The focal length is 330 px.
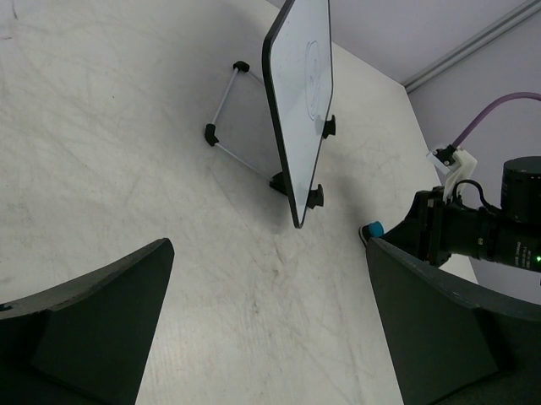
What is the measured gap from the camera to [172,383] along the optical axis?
25.2 cm

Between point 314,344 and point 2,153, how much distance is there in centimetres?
32.8

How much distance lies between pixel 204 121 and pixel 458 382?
1.155 feet

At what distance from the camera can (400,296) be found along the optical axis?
11.2 centimetres

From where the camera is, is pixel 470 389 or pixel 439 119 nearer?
pixel 470 389

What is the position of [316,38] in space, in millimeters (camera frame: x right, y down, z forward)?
(50, -198, 385)

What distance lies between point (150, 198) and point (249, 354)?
16.9cm

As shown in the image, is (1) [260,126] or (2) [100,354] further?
(1) [260,126]

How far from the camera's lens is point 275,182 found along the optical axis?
40.4 cm

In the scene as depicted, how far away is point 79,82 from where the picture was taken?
0.960ft

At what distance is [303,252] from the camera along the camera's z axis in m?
0.400

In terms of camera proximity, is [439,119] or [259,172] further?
[439,119]

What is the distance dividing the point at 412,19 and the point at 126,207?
0.744 metres

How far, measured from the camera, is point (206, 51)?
1.391 feet

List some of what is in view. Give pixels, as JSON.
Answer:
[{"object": "thin wire stand", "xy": [219, 110]}]

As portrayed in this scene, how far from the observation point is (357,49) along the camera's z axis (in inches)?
30.45

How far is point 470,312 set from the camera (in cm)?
7.2

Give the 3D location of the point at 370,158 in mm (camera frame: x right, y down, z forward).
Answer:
(179, -92, 611)
